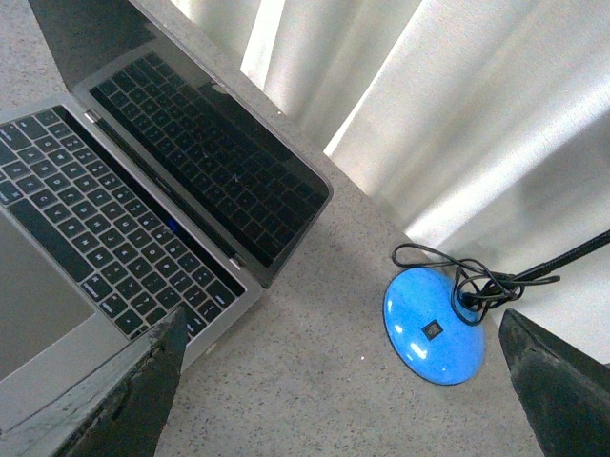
Prompt: Align with the laptop: left or right?
Response: left

Prompt: How deep is the laptop relative to the fingertips, in the gripper's pointing direction? Roughly is fine. Write numbers in words.
Response: ten inches

